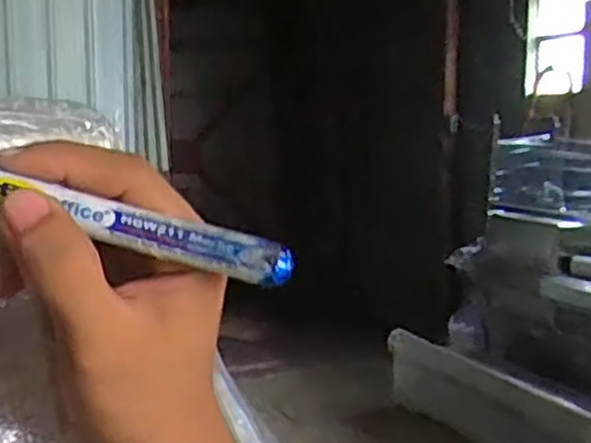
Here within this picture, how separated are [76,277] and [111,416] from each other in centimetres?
5.3

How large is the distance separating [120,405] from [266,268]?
0.227ft

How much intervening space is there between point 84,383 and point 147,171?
7.8cm

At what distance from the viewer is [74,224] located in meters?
0.251

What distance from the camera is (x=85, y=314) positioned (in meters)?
0.247

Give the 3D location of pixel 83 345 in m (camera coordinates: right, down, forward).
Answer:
(-0.070, 0.041, 0.248)

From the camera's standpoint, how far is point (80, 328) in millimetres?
247

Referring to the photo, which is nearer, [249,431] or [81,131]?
[81,131]

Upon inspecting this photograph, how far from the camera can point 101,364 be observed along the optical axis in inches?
9.91

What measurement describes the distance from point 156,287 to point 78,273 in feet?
0.116

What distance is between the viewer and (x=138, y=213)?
0.262 meters

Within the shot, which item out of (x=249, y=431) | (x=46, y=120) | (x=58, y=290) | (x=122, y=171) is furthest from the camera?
(x=249, y=431)

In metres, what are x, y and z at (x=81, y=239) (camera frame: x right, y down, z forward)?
(-0.071, 0.006, 0.250)

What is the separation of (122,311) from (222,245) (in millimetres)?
41

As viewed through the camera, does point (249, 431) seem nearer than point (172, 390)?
No

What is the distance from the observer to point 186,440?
28.1cm

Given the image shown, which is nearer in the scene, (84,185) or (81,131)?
(84,185)

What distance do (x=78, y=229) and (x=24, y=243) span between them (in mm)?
18

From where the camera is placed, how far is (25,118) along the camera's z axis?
1.099 feet

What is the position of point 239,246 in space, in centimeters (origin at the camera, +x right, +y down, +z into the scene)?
(-1.9, 0.9, 26.4)

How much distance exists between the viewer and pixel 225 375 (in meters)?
2.133

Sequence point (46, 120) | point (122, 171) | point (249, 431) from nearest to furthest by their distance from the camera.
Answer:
1. point (122, 171)
2. point (46, 120)
3. point (249, 431)

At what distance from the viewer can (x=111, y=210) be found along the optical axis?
260 mm
